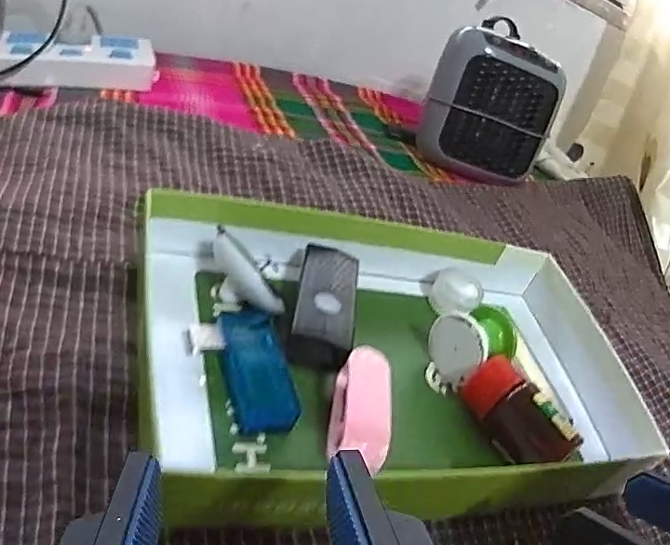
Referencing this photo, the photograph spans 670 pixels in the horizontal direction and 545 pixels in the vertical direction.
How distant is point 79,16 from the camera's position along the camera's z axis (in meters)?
0.42

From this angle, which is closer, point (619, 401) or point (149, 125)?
point (619, 401)

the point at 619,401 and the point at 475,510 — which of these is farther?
the point at 619,401

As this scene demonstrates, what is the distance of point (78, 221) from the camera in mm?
260

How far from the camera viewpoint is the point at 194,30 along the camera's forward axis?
56.9 cm

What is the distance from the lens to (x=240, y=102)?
48.0 cm

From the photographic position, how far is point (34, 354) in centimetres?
19.8

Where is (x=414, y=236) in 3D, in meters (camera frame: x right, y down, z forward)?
(0.042, -0.019, 0.302)

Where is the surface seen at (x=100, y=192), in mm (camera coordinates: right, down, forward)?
(-121, -43, 279)

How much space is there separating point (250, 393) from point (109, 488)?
61mm

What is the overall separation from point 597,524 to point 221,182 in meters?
0.27

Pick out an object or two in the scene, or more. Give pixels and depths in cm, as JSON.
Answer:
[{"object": "red-capped brown bottle", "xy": [516, 409], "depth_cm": 23.1}, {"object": "blue case", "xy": [258, 372], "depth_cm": 21.1}, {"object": "pink case", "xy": [363, 400], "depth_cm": 20.8}, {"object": "grey fan heater", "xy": [498, 106], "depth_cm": 46.6}, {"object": "green box", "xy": [428, 495], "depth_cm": 18.3}]

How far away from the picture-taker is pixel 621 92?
65.9 cm

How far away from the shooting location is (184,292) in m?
0.25

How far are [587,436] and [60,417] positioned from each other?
0.26 m

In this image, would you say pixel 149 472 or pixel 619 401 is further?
pixel 619 401

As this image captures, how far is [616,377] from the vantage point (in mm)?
279

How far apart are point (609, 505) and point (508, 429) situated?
0.09 meters
